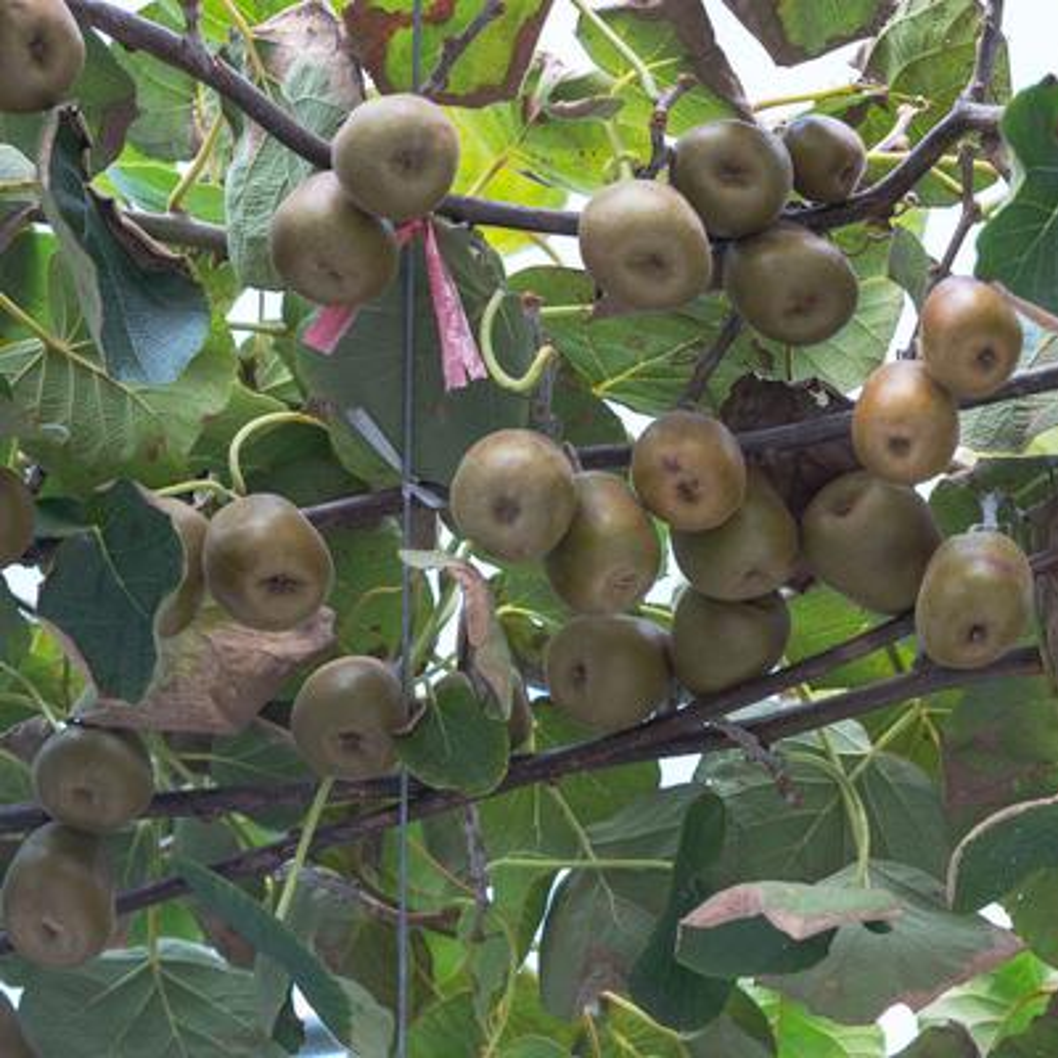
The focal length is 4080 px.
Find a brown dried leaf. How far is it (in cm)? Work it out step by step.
Pixel: (218, 675)
Edge pixels: (83, 718), (334, 628)
Size in the image = sqrt((334 - 83)**2 + (718 - 628)**2) = 267 px
True size ~ 11.0 cm
Distance = focal length * true size / size in the image = 4080 * 11.0 / 267 = 168.1 cm
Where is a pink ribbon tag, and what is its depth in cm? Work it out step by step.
Pixel: (440, 302)
Edge pixels: (324, 308), (466, 321)
Size in the image = sqrt((466 - 324)**2 + (321 - 308)**2) = 143 px
True size ~ 5.6 cm
Distance = focal length * true size / size in the image = 4080 * 5.6 / 143 = 159.8 cm
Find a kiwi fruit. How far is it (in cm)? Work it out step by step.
Pixel: (868, 540)
Edge pixels: (821, 490), (916, 593)
Size in the image = sqrt((916 - 821)**2 + (593 - 490)**2) = 140 px
True size ~ 5.5 cm
Distance = focal length * true size / size in the image = 4080 * 5.5 / 140 = 160.3 cm
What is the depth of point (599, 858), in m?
1.839
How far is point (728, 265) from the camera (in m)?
1.605
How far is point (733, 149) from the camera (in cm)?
157.8
